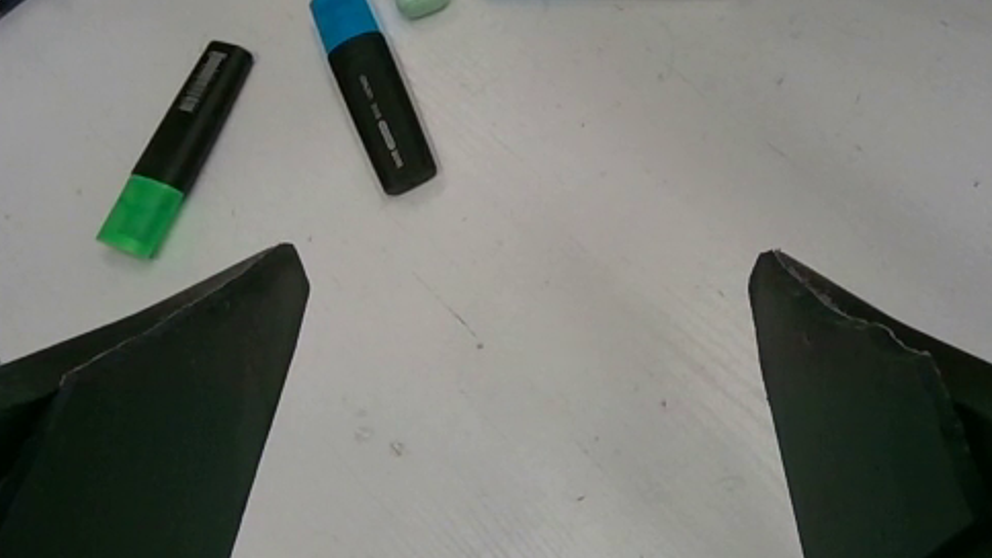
A speaker who always confuses left and right asks for 'the left one' of the green cap at pixel (146, 208) and the blue cap at pixel (343, 15) in this picture. Which do they actually want, the blue cap at pixel (343, 15) or the green cap at pixel (146, 208)? Answer: the blue cap
Would a small move of the gripper to the camera's right take it farther from the green cap at pixel (146, 208)? Answer: yes
If you swept your eyes down from the top edge of the picture, which of the blue cap at pixel (343, 15) or the green cap at pixel (146, 208) would you come to first? Answer: the blue cap
